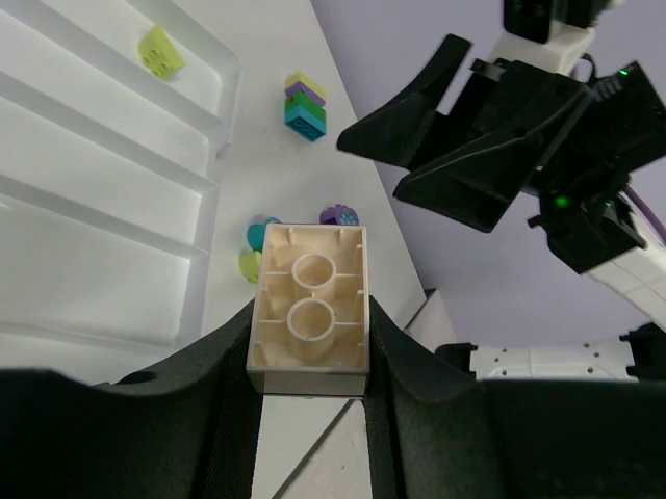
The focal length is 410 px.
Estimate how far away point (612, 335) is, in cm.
75.6
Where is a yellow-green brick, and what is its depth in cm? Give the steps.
Position in the image: (161, 52)
Edge pixels: (143, 36), (177, 71)
Size in pixels = sqrt((177 - 143)^2 + (71 - 36)^2) = 49 px
True size ≈ 5.1 cm
Distance from the camera = focal length * true size / size in pixels = 410 * 5.1 / 49 = 42.7 cm
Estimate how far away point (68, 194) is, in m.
0.348
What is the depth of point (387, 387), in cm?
8.1
